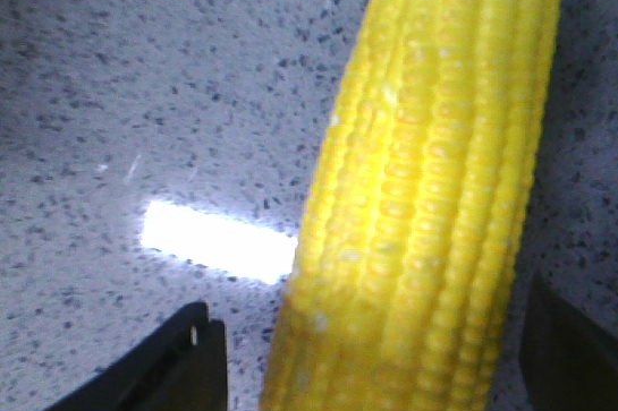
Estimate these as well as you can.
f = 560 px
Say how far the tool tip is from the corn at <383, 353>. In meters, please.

0.003

